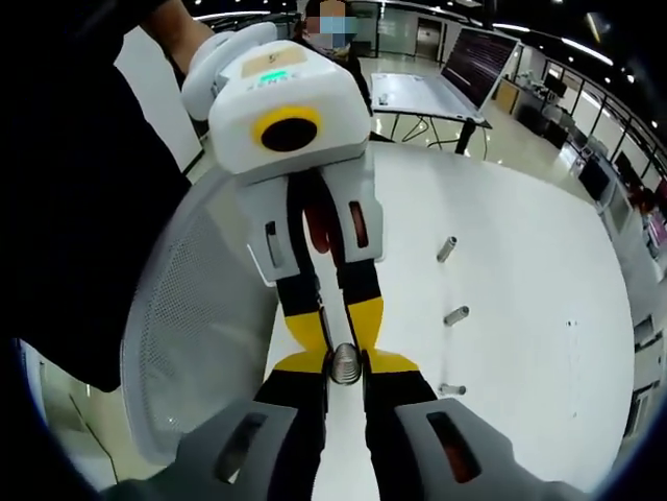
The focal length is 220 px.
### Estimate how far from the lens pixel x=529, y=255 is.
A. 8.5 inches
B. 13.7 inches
B. 13.7 inches

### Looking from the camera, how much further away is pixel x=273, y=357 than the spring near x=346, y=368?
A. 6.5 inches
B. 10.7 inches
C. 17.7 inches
A. 6.5 inches

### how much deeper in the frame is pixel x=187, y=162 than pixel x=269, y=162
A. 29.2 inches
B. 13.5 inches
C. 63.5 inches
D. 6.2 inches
C. 63.5 inches

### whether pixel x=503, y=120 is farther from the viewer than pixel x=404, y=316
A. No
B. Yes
B. Yes

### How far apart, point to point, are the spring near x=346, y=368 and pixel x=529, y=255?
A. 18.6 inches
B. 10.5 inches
A. 18.6 inches

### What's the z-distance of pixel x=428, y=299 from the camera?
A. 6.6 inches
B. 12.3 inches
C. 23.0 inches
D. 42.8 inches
B. 12.3 inches

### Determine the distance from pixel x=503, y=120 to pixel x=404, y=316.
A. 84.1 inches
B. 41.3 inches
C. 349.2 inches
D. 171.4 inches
D. 171.4 inches

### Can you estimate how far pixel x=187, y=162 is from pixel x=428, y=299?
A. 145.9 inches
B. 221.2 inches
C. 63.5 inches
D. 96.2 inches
D. 96.2 inches

